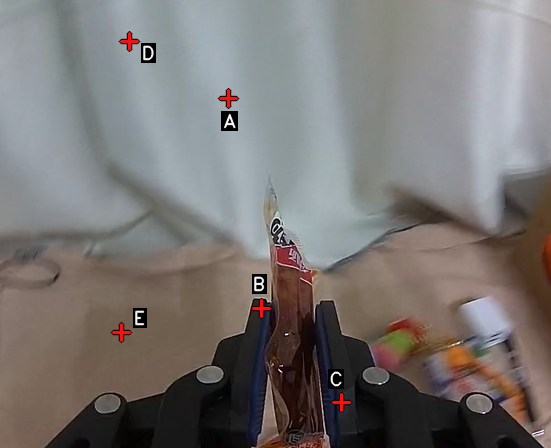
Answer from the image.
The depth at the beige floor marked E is 28.3 cm.
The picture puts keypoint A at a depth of 26.7 cm.
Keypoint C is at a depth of 7.4 cm.
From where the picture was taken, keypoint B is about 11.8 cm away.
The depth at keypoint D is 20.0 cm.
